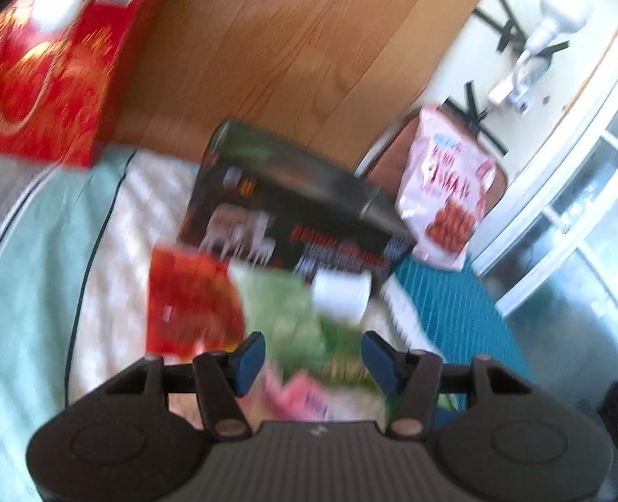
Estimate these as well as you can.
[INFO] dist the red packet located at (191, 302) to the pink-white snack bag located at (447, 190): 0.382 m
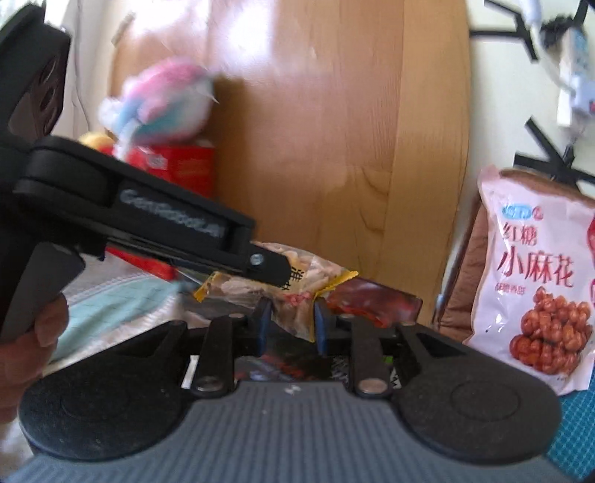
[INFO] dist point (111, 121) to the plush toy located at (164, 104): 0.139 m
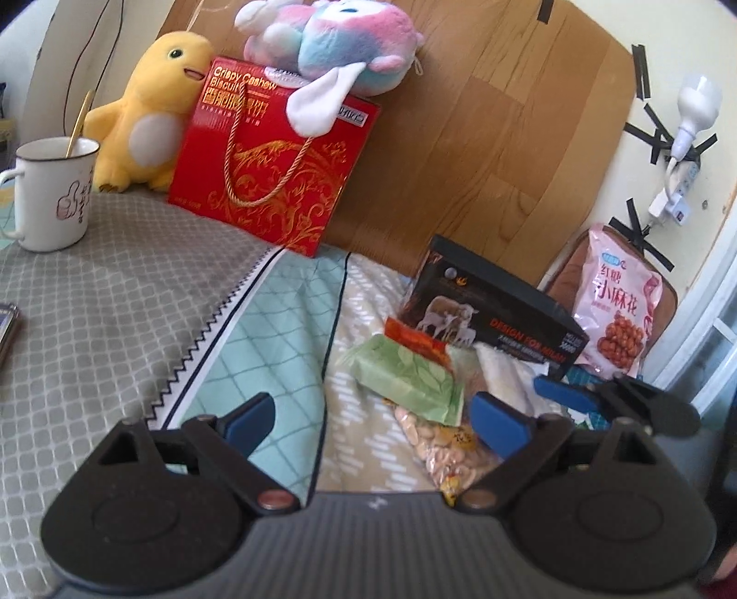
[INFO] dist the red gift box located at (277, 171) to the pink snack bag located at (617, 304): 0.528 m
